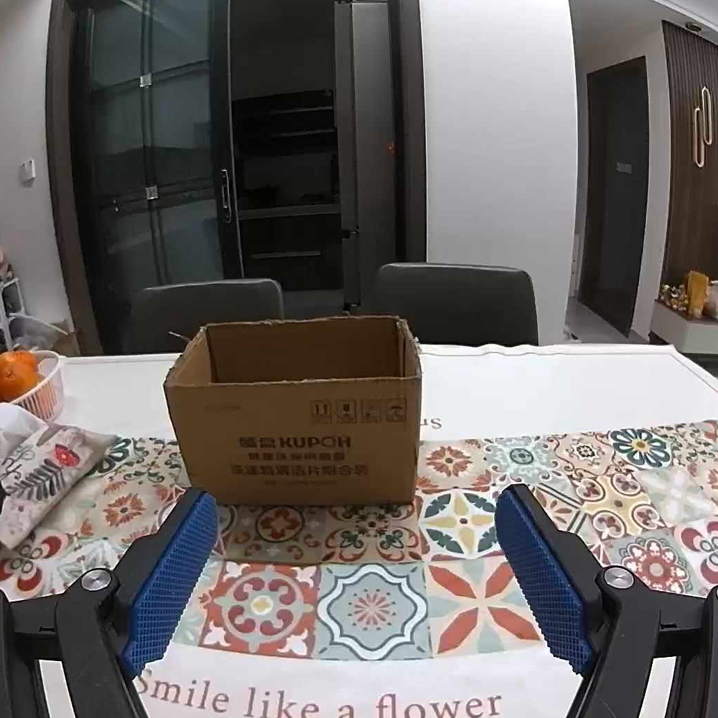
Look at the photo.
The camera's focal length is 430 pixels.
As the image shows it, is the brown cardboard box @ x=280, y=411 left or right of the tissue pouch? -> right
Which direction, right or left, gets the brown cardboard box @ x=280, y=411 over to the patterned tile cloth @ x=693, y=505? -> right
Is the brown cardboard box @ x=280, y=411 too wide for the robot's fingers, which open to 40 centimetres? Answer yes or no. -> no
